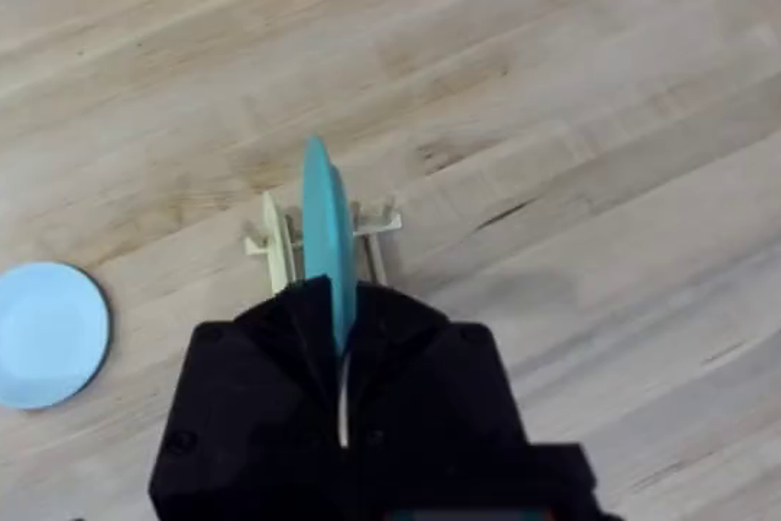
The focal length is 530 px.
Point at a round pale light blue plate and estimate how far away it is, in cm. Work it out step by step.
Position in the image: (38, 326)
Endpoints: (37, 264), (37, 407)
Size in the image = 407 - 264 = 143 px
Physical size ≈ 11.3 cm
Distance = focal length · physical size / size in the image = 530 · 11.3 / 143 = 41.9 cm
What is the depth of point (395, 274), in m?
0.43
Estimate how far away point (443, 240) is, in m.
0.43
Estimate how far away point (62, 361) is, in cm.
41.5
